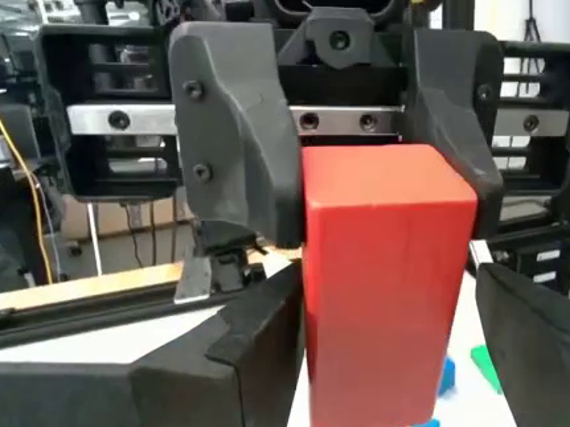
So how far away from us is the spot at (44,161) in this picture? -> The camera is 202.7 cm from the spot at (44,161).
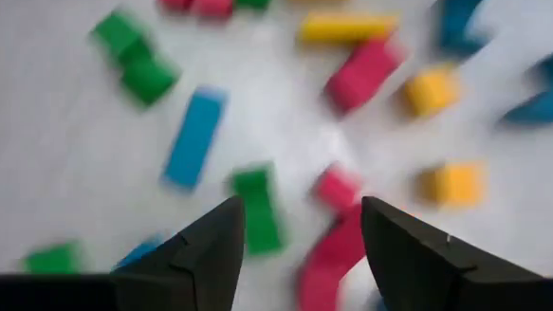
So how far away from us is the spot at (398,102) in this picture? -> The camera is 26.3 cm from the spot at (398,102).
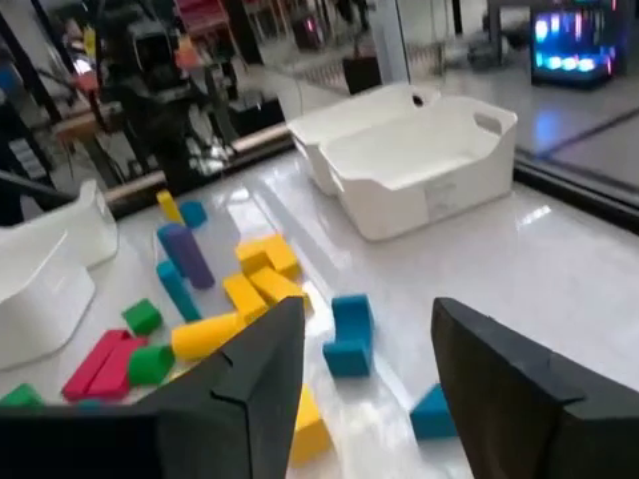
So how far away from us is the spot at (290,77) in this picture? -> The camera is 330.1 cm from the spot at (290,77).
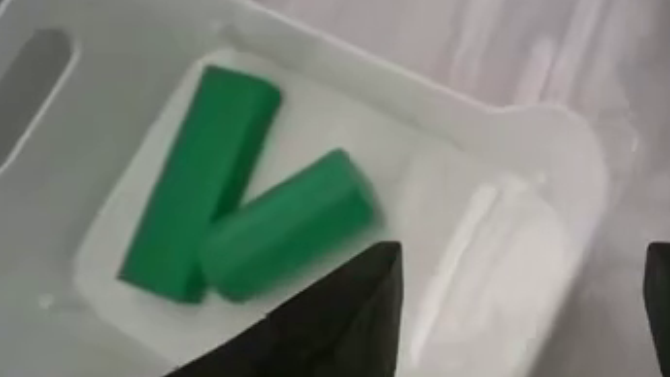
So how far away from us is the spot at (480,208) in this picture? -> The camera is 23.1 cm from the spot at (480,208).
